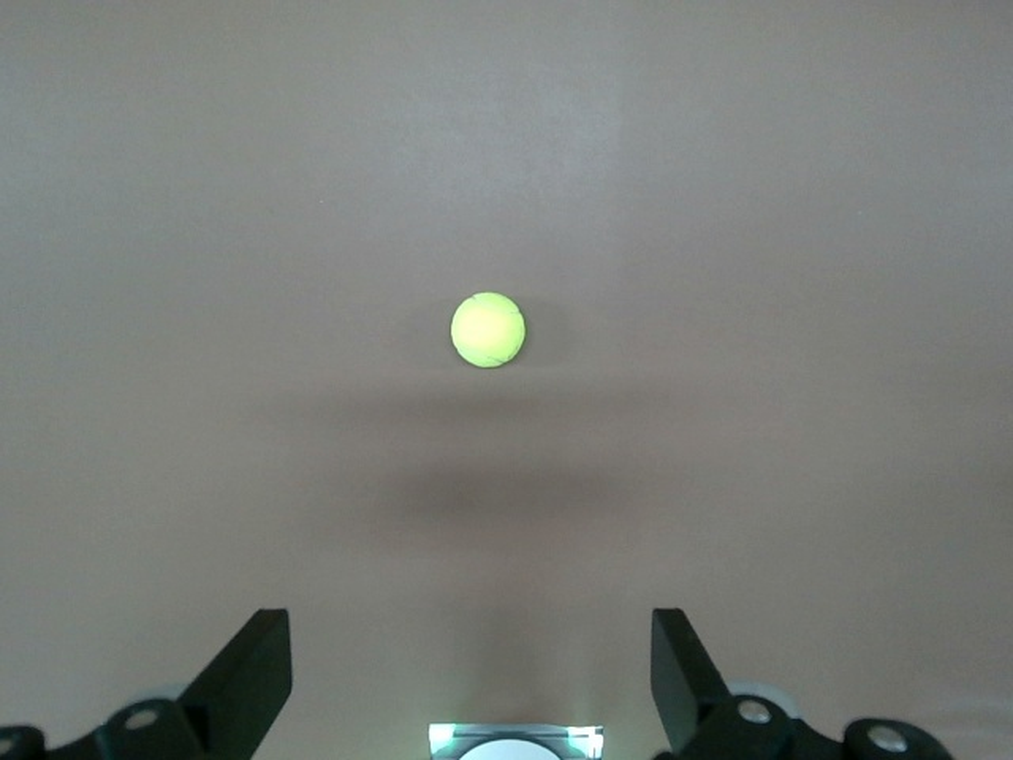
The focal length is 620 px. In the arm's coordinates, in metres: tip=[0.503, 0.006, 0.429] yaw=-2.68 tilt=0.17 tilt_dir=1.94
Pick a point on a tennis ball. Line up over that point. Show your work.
Tennis ball: pixel (486, 325)
Going straight down, the gripper lands at: (506, 346)
Error right in the picture ≈ -0.016 m
Error up in the picture ≈ 0.019 m
Picture right, in the arm's axes = (cos(yaw), sin(yaw)) = (cos(-2.68), sin(-2.68)) = (-0.895, -0.445)
Picture up, in the arm's axes = (-sin(yaw), cos(yaw)) = (0.445, -0.895)
Move = error right * picture right + error up * picture up = -0.016 * (-0.895, -0.445) + 0.019 * (0.445, -0.895) = (0.023, -0.010) m
Target = tip + move = (0.503, 0.006) + (0.023, -0.010) = (0.526, -0.004) m
Distance to move = sqrt(0.023^2 + (-0.010)^2) = 0.025 m
Lined up before the move (within 0.02 m)? 0.025 >= 0.02, so no
